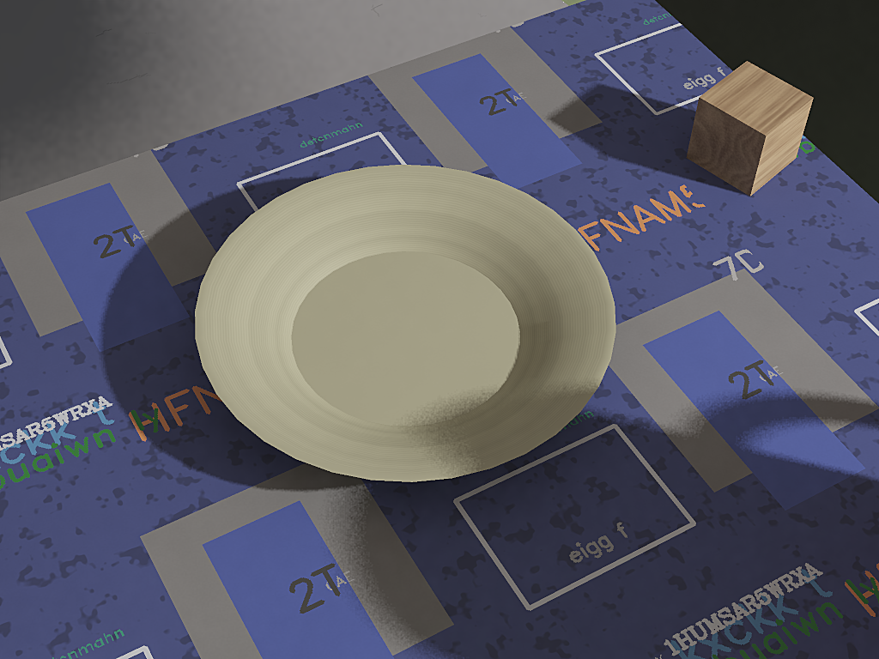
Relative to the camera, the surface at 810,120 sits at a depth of 39 in.
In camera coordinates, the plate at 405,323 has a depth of 19 in.
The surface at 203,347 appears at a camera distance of 18 in.
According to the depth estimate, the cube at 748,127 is 20 in from the camera.
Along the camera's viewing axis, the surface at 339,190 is 20 in out.
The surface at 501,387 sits 18 in from the camera.
